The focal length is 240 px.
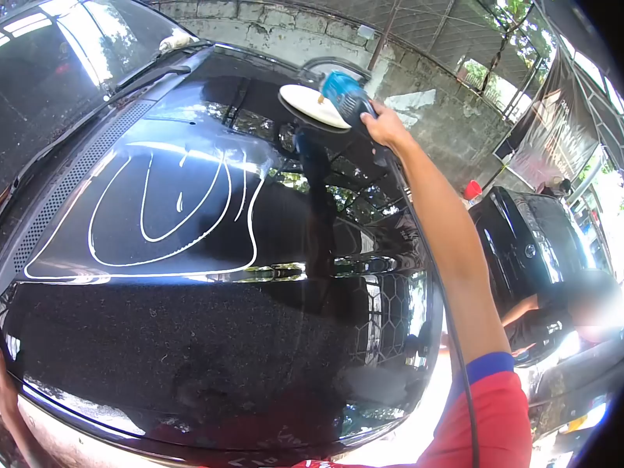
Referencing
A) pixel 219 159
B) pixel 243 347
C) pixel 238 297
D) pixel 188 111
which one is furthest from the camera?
pixel 188 111

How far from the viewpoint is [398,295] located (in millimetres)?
863

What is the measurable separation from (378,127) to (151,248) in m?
0.41

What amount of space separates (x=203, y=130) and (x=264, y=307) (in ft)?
1.16

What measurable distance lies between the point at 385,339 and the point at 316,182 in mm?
603

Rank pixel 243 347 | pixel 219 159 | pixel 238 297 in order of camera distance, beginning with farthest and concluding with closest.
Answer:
pixel 219 159 → pixel 238 297 → pixel 243 347

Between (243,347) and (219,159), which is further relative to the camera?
(219,159)

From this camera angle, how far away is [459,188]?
2972 millimetres

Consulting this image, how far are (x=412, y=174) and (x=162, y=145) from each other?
16.39 inches

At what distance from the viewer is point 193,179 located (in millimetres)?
336

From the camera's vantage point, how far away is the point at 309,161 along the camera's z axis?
62.8cm

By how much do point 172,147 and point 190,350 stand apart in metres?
0.33

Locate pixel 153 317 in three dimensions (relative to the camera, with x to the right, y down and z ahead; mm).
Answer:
(-174, 95, 212)

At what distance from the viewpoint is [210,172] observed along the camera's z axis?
0.36 metres

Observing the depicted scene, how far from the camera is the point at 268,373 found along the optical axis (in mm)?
245

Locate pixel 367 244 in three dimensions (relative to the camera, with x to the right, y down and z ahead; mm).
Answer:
(370, 71, 1566)

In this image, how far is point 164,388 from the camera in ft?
0.59

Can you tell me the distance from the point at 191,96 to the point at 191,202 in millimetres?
338

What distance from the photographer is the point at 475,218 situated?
1.62 m

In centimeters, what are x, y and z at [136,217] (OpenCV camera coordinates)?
(-23.8, -2.3, 26.3)

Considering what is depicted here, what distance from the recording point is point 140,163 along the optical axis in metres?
0.30
